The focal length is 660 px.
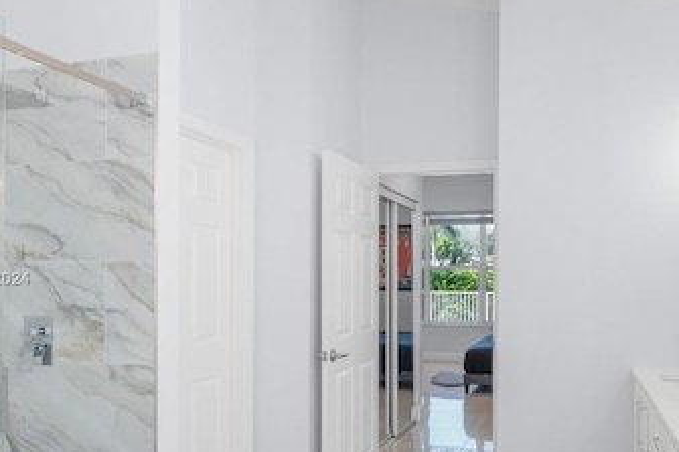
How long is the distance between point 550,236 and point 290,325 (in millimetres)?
1549

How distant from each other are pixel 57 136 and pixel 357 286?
1944 mm

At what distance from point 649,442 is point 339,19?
120 inches

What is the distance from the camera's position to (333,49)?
419 cm

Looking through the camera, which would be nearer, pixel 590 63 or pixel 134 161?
pixel 134 161

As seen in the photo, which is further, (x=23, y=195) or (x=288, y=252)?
(x=288, y=252)

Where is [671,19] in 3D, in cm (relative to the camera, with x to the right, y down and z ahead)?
(183, -113, 355)

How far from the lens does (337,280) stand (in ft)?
12.5

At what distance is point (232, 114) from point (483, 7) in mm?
1848

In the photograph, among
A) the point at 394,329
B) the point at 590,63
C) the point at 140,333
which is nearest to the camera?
the point at 140,333

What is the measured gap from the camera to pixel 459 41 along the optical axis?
174 inches

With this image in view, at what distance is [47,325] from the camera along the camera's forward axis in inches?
107

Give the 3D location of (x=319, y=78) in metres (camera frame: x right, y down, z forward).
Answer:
(-0.10, -0.85, 3.96)

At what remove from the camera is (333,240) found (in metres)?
3.78

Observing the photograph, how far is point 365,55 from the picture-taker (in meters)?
4.64

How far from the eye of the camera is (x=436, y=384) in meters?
7.59

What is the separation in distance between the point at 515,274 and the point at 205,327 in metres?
1.72

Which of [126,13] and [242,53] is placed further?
[242,53]

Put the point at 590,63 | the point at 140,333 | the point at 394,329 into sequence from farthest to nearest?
the point at 394,329 > the point at 590,63 > the point at 140,333

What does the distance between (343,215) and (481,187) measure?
5386 millimetres

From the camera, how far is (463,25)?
444 centimetres

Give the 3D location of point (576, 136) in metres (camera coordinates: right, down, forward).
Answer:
(1.34, -0.50, 3.64)

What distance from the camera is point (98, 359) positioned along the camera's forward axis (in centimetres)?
263
